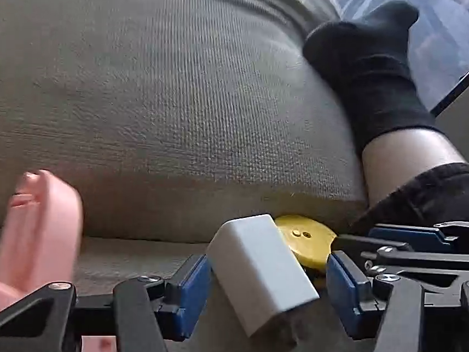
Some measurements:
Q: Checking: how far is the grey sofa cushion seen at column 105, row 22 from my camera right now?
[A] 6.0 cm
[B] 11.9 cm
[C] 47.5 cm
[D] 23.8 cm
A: D
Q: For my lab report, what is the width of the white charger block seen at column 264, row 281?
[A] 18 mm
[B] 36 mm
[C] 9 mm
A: B
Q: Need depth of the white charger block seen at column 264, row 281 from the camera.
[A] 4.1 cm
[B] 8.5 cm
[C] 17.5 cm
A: C
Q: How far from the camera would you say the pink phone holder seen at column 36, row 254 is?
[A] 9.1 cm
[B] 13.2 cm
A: B
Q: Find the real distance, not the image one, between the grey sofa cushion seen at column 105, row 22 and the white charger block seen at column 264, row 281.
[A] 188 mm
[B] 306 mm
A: A
